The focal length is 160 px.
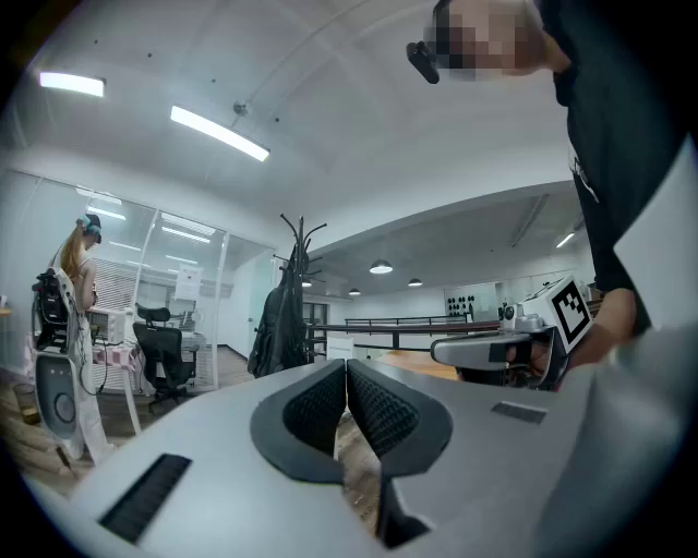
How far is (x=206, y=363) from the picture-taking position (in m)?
1.717

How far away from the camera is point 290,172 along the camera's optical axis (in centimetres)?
243.0

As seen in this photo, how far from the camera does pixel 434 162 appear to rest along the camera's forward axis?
1627 millimetres

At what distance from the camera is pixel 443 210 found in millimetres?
1566

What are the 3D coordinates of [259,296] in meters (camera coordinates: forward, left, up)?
(2.899, 1.670, -0.349)

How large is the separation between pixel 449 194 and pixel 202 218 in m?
3.238

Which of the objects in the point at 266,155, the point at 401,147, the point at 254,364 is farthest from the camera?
the point at 401,147

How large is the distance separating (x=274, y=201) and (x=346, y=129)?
5.798ft

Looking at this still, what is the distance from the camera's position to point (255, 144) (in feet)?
4.422

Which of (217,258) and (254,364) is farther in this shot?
(217,258)

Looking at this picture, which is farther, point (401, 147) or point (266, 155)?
point (401, 147)

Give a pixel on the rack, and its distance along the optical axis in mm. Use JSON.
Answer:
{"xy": [300, 246], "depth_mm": 994}

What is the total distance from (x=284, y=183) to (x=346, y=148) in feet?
3.959

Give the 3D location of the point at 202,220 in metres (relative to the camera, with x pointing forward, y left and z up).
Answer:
(1.877, 2.116, 0.850)

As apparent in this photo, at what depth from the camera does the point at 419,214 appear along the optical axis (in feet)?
5.508

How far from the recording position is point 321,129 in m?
1.906

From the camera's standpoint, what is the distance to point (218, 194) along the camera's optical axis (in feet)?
6.740

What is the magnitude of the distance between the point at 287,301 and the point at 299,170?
2610 mm
